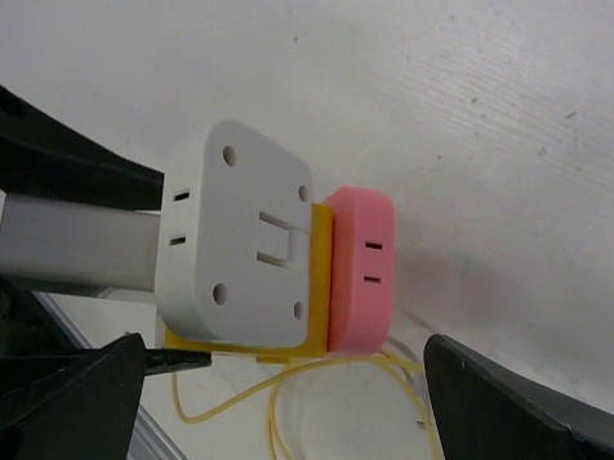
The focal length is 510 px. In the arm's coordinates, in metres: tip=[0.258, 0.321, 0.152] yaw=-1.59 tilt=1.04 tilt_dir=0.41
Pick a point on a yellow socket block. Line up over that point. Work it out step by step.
Yellow socket block: pixel (314, 348)
Going straight down, the gripper lands at: (343, 339)
Error right in the picture ~ -0.010 m
Error up in the picture ~ -0.003 m
Picture right, in the arm's axes = (cos(yaw), sin(yaw)) = (cos(-1.59), sin(-1.59)) = (-0.019, -1.000)
Picture up, in the arm's axes = (-sin(yaw), cos(yaw)) = (1.000, -0.019)
Move = error right * picture right + error up * picture up = -0.010 * (-0.019, -1.000) + (-0.003) * (1.000, -0.019) = (-0.003, 0.010) m
New position = tip + move = (0.258, 0.321) + (-0.003, 0.010) = (0.255, 0.331) m
Distance to move = sqrt((-0.003)**2 + 0.010**2) = 0.010 m
Lined up before moving (within 0.02 m)? 0.010 < 0.02, so yes
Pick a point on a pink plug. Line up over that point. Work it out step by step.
Pink plug: pixel (363, 213)
Going straight down, the gripper lands at: (343, 339)
Error right in the picture ~ 0.006 m
Error up in the picture ~ 0.045 m
Picture right, in the arm's axes = (cos(yaw), sin(yaw)) = (cos(-1.59), sin(-1.59)) = (-0.019, -1.000)
Picture up, in the arm's axes = (-sin(yaw), cos(yaw)) = (1.000, -0.019)
Move = error right * picture right + error up * picture up = 0.006 * (-0.019, -1.000) + 0.045 * (1.000, -0.019) = (0.045, -0.007) m
New position = tip + move = (0.258, 0.321) + (0.045, -0.007) = (0.303, 0.314) m
Distance to move = sqrt(0.045**2 + (-0.007)**2) = 0.046 m
Lined up before moving (within 0.02 m)? 0.046 >= 0.02, so no
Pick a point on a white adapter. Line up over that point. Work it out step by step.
White adapter: pixel (236, 208)
Going straight down, the gripper lands at: (343, 339)
Error right in the picture ~ -0.009 m
Error up in the picture ~ 0.041 m
Picture right, in the arm's axes = (cos(yaw), sin(yaw)) = (cos(-1.59), sin(-1.59)) = (-0.019, -1.000)
Picture up, in the arm's axes = (-sin(yaw), cos(yaw)) = (1.000, -0.019)
Move = error right * picture right + error up * picture up = -0.009 * (-0.019, -1.000) + 0.041 * (1.000, -0.019) = (0.041, 0.008) m
New position = tip + move = (0.258, 0.321) + (0.041, 0.008) = (0.299, 0.329) m
Distance to move = sqrt(0.041**2 + 0.008**2) = 0.042 m
Lined up before moving (within 0.02 m)? 0.042 >= 0.02, so no
